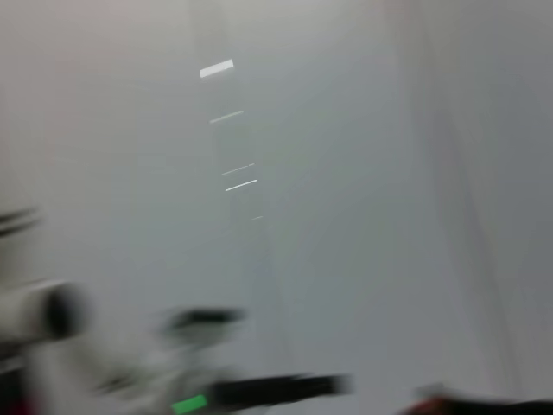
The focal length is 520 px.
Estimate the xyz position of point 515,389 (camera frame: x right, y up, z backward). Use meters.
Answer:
(0.401, -0.311, -0.909)

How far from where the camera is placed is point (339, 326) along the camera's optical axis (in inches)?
36.06

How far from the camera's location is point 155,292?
2.932 feet

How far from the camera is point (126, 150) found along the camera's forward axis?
2.995 ft

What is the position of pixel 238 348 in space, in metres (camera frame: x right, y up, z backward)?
(-0.076, -0.240, -0.898)

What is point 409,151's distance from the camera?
96.3 cm

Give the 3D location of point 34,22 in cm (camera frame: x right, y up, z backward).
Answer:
(-43.1, 32.3, -91.7)

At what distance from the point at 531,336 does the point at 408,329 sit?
0.20 metres

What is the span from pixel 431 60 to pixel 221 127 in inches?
16.21

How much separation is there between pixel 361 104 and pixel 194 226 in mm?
377

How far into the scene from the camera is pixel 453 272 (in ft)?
3.10

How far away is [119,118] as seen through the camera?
917mm

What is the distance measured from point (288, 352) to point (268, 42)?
0.56 m

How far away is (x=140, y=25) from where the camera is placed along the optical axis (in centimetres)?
93.9

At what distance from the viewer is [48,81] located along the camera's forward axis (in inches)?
35.82

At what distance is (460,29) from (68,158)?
0.72m

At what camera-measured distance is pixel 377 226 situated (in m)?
0.94

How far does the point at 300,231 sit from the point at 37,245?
1.457 feet
